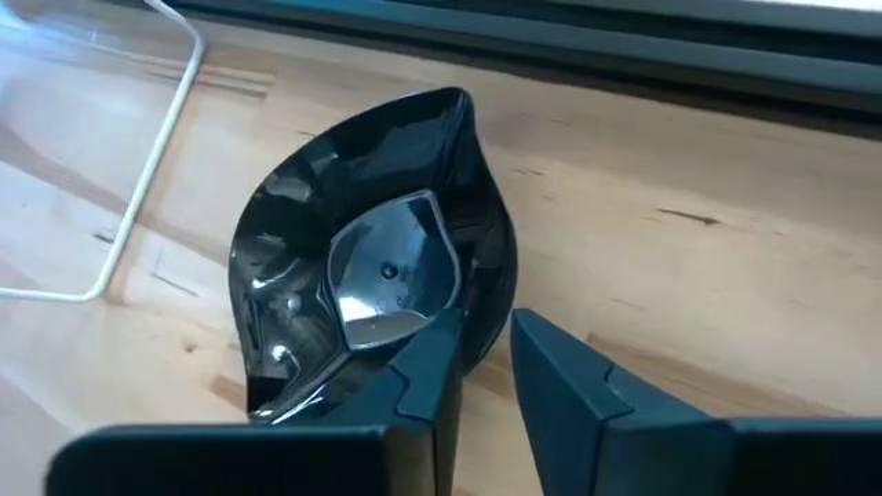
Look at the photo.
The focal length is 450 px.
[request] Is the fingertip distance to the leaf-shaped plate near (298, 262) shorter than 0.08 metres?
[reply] yes
